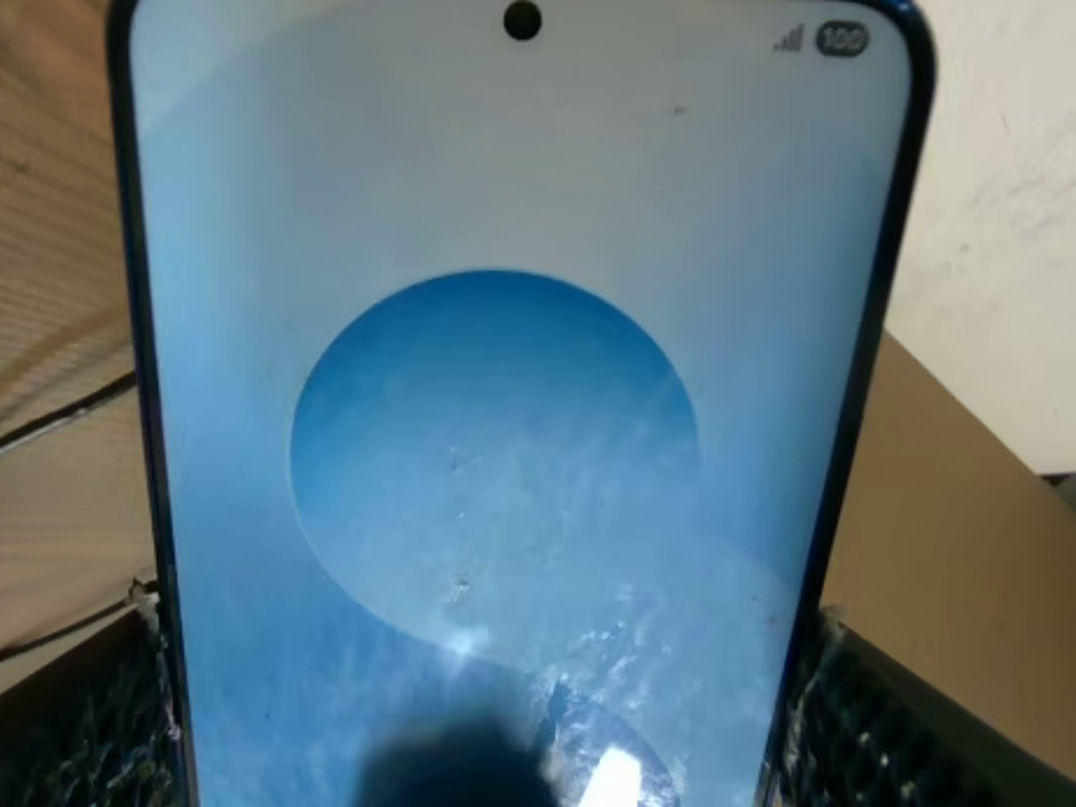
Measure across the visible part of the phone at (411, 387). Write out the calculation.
Real size ≈ 7.3 cm
Opposite edges: (141, 387), (864, 387)
Size in the image = 864 - 141 = 723 px
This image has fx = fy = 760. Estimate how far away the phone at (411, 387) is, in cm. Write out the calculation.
Depth = focal length · real size / size in the image = 760 · 7.3 / 723 = 7.7 cm
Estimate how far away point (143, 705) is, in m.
0.08
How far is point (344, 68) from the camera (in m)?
0.07
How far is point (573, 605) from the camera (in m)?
0.08
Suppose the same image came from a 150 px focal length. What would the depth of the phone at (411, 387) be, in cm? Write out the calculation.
Depth = focal length · real size / size in the image = 150 · 7.3 / 723 = 1.5 cm
